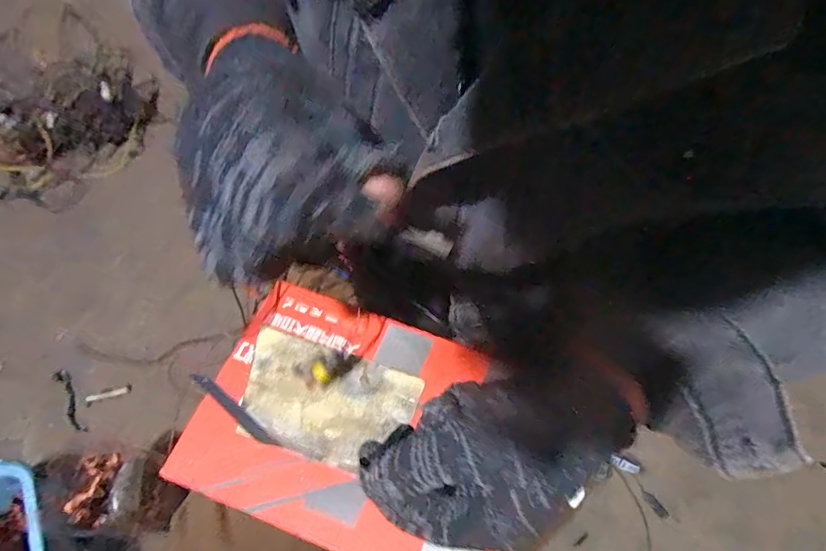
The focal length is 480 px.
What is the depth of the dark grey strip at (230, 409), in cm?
31.2
